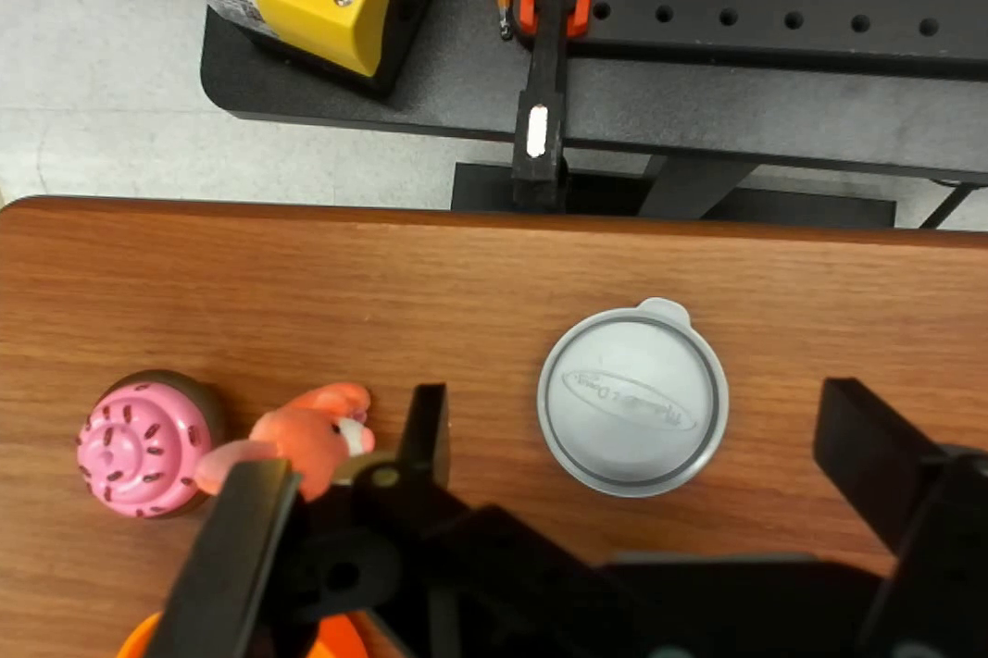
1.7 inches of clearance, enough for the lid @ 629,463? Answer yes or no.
no

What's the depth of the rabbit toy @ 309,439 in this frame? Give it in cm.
20.4 centimeters

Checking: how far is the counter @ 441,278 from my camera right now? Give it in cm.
26.1 centimeters

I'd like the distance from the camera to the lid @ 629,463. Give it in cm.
25.0 centimeters

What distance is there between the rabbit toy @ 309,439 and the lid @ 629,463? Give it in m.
0.115 meters

